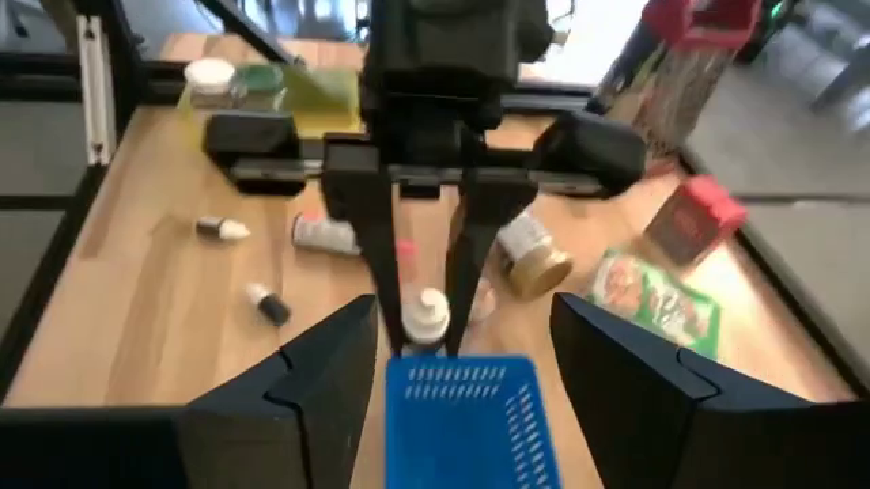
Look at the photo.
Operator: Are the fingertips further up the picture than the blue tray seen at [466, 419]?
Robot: yes
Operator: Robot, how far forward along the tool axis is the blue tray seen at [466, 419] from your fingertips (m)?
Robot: 0.187 m
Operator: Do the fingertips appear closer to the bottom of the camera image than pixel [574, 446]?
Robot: no
